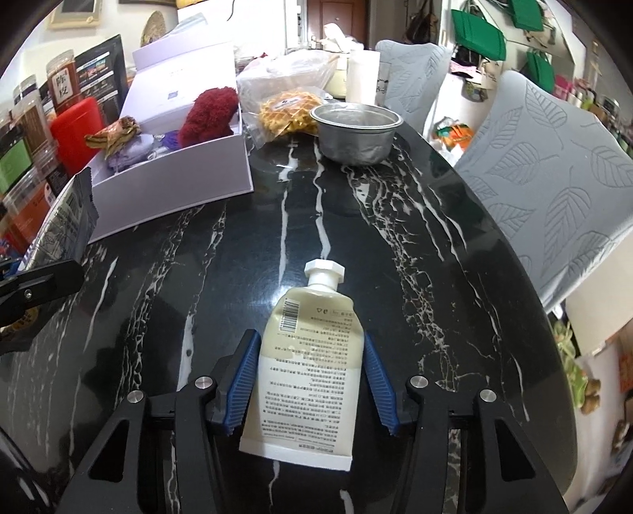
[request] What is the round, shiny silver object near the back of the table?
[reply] A metal bowl
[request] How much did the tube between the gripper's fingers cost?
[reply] The photo doesn't show what the tube cost, so I can't tell.
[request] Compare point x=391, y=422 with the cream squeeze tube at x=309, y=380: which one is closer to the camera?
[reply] Point x=391, y=422 is nearer the lens.
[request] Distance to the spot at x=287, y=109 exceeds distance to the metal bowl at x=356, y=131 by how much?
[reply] The spot at x=287, y=109 is farther by 6.9 cm.
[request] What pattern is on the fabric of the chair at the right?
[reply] A leaf pattern
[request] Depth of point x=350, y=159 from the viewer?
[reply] Roughly 22.5 cm.
